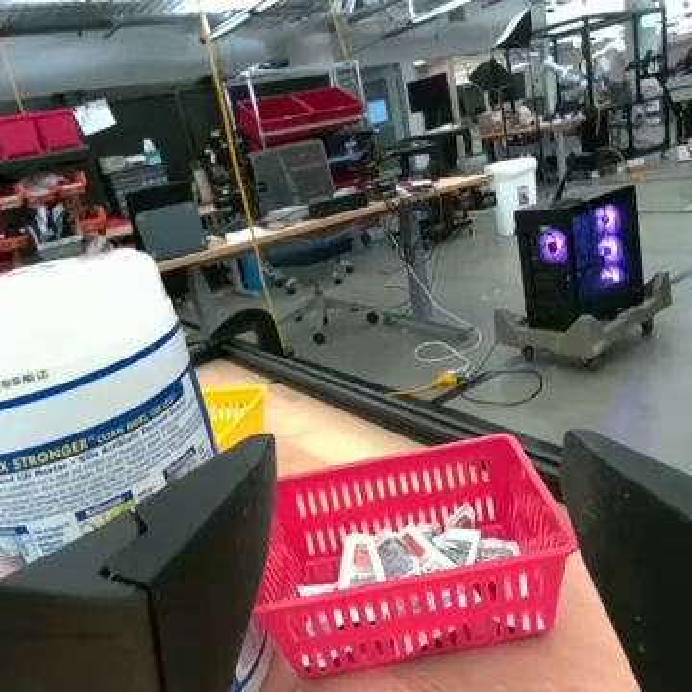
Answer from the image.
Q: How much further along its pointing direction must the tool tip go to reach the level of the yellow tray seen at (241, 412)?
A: approximately 347 mm
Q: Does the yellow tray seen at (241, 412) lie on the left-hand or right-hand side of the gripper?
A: left
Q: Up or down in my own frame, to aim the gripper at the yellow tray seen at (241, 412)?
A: down
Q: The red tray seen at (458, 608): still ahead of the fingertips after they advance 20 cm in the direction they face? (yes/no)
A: no
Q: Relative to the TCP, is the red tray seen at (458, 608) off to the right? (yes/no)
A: yes
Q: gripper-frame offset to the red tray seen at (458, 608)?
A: right 37 mm, down 153 mm and forward 126 mm
